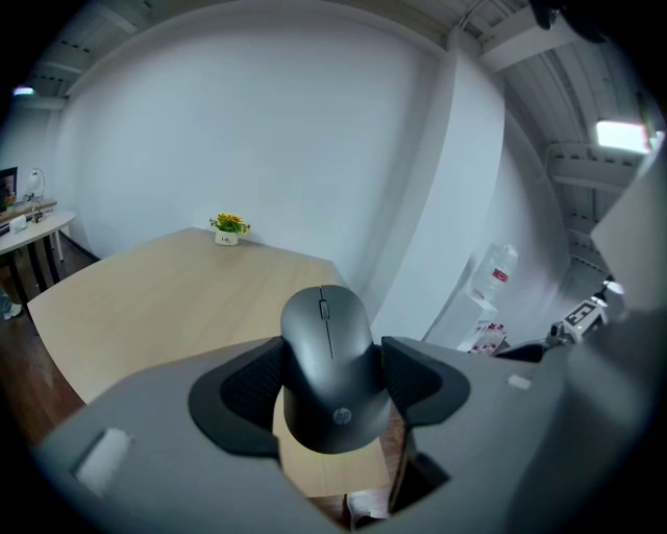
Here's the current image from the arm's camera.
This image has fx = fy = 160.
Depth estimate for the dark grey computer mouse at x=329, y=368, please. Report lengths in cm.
7.7 cm.
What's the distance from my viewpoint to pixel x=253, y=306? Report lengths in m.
0.435 m.
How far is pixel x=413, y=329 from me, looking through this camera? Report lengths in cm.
107.6 cm.
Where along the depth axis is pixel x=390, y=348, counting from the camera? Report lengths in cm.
7.7 cm.
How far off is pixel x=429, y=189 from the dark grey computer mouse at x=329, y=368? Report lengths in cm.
92.7 cm.
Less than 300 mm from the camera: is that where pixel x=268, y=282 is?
No.
